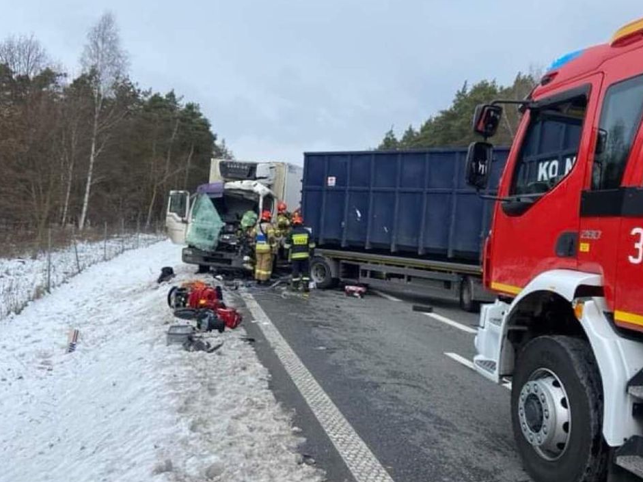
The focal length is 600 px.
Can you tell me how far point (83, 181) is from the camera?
36146mm

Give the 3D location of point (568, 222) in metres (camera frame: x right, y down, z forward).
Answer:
(1.51, -0.11, 3.63)

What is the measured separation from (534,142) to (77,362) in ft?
22.4

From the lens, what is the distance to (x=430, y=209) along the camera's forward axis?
12908 mm

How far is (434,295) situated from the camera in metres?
12.7

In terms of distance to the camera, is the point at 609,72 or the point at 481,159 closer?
the point at 609,72

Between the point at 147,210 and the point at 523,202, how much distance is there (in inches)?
2009

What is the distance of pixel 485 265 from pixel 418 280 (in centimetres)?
818

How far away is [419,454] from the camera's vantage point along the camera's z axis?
4.23 meters

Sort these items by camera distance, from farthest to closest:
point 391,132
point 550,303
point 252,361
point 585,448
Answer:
1. point 391,132
2. point 252,361
3. point 550,303
4. point 585,448

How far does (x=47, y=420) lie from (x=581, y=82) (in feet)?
19.2

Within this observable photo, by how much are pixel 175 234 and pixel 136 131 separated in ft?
75.6

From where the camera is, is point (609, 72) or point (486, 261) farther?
point (486, 261)

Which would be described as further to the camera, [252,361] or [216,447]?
[252,361]

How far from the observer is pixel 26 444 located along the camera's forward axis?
572cm

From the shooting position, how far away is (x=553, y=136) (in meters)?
4.10

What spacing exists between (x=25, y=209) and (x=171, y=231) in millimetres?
12079

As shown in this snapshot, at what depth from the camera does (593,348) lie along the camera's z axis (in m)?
3.12

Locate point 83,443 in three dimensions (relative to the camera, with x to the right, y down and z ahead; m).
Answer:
(-1.93, 1.65, 4.96)

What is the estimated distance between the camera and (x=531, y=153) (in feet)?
14.0

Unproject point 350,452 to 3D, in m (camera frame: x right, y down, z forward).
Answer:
(0.20, 1.47, 4.17)

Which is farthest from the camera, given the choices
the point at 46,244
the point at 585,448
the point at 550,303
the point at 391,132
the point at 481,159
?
the point at 391,132

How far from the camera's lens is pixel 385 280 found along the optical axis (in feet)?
45.2
